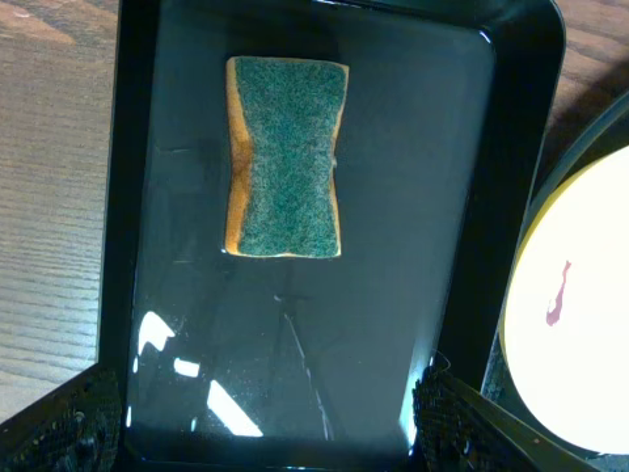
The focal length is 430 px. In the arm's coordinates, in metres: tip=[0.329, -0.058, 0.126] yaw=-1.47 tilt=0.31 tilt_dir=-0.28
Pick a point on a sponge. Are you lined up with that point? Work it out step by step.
Sponge: at (287, 157)
Going straight down, the gripper lands at: (236, 258)
Gap right in the image ≈ 0.020 m
Gap up in the image ≈ 0.052 m
Image right, in the arm's axes = (cos(yaw), sin(yaw)) = (cos(-1.47), sin(-1.47)) = (0.101, -0.995)
Image up, in the arm's axes = (-sin(yaw), cos(yaw)) = (0.995, 0.101)
Move = gap right × image right + gap up × image up = 0.020 × (0.101, -0.995) + 0.052 × (0.995, 0.101) = (0.054, -0.015) m
Goal = tip + move = (0.329, -0.058) + (0.054, -0.015) = (0.383, -0.073) m
Distance to move = √(0.054² + (-0.015)²) = 0.056 m
Lined up (within 0.02 m)? 0.056 ≥ 0.02, so no
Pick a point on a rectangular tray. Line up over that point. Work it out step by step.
Rectangular tray: at (409, 264)
Going straight down, the gripper lands at: (236, 258)
Gap right in the image ≈ 0.095 m
Gap up in the image ≈ -0.005 m
Image right, in the arm's axes = (cos(yaw), sin(yaw)) = (cos(-1.47), sin(-1.47)) = (0.101, -0.995)
Image up, in the arm's axes = (-sin(yaw), cos(yaw)) = (0.995, 0.101)
Move = gap right × image right + gap up × image up = 0.095 × (0.101, -0.995) + (-0.005) × (0.995, 0.101) = (0.005, -0.095) m
Goal = tip + move = (0.329, -0.058) + (0.005, -0.095) = (0.334, -0.153) m
Distance to move = √(0.005² + (-0.095)²) = 0.095 m
Already lined up (within 0.02 m)? 0.095 ≥ 0.02, so no
